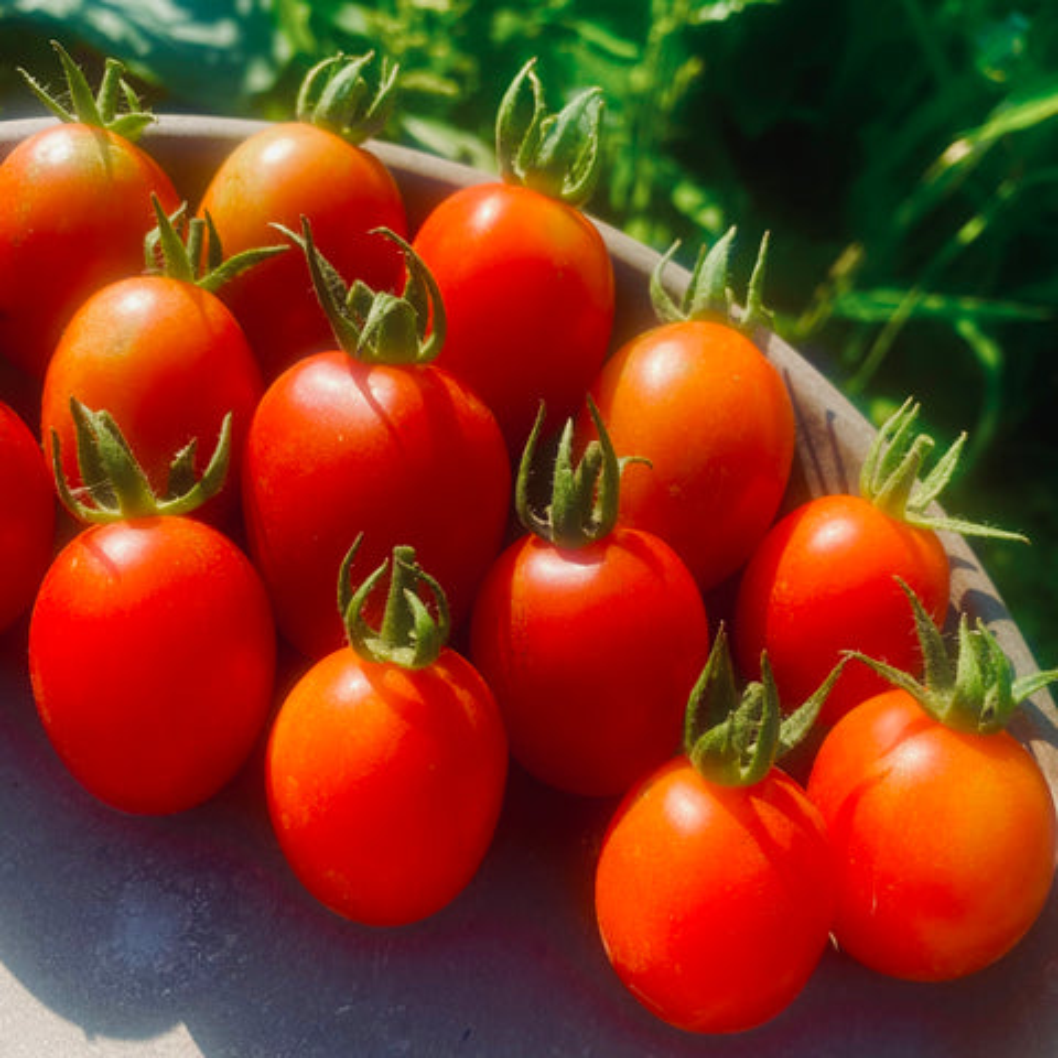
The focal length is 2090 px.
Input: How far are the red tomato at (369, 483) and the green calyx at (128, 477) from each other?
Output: 1.2 inches
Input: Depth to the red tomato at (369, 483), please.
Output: 10.8 inches
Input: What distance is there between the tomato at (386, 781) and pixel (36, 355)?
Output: 3.9 inches
